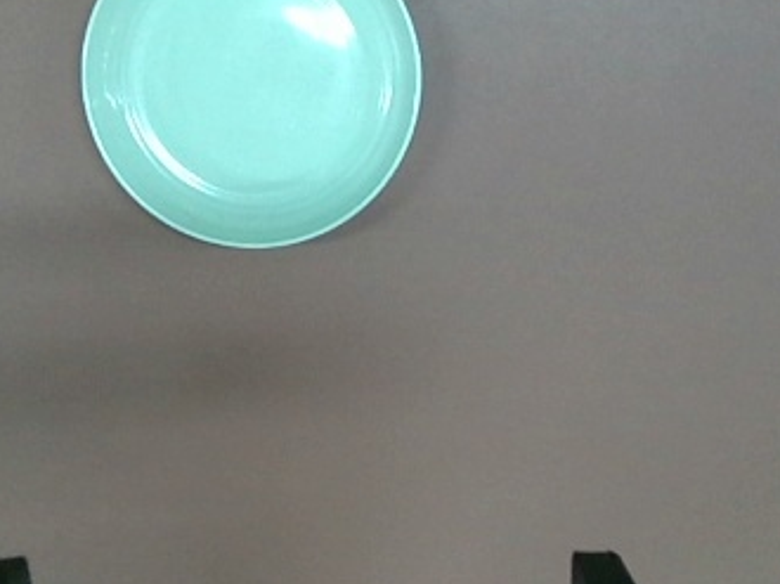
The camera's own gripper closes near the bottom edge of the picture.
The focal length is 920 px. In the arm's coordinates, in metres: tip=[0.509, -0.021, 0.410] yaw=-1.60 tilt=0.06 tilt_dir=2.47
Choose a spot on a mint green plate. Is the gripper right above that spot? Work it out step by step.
Mint green plate: pixel (249, 39)
Going straight down, the gripper lands at: (362, 224)
Offset right in the picture ~ -0.067 m
Offset up in the picture ~ 0.114 m
Picture right, in the arm's axes = (cos(yaw), sin(yaw)) = (cos(-1.60), sin(-1.60)) = (-0.029, -1.000)
Picture up, in the arm's axes = (-sin(yaw), cos(yaw)) = (1.000, -0.029)
Move = offset right * picture right + offset up * picture up = -0.067 * (-0.029, -1.000) + 0.114 * (1.000, -0.029) = (0.116, 0.064) m
Goal = tip + move = (0.509, -0.021) + (0.116, 0.064) = (0.625, 0.043) m
Length of the move = sqrt(0.116**2 + 0.064**2) = 0.132 m
Lined up (within 0.02 m)? 0.132 >= 0.02, so no
